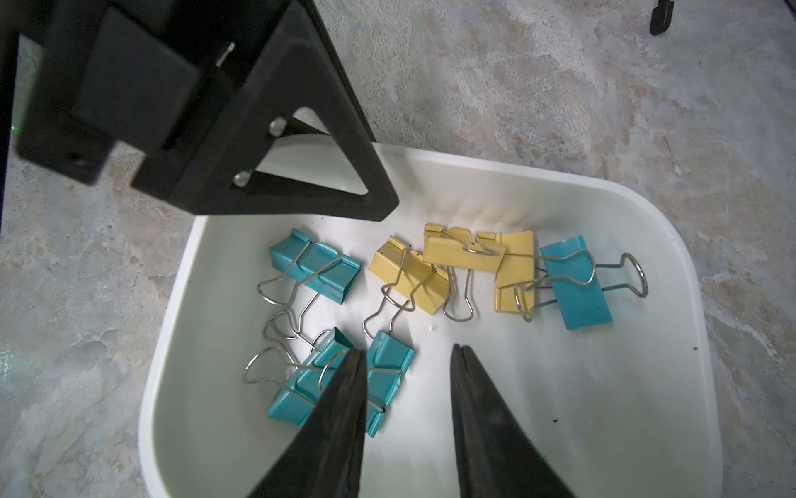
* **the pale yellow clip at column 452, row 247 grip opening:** 1 inch.
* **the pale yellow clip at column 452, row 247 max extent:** 2 inches.
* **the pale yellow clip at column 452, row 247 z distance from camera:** 7 inches.
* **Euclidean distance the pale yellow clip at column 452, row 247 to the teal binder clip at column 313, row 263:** 4 inches.
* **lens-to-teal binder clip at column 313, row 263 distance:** 7 inches.
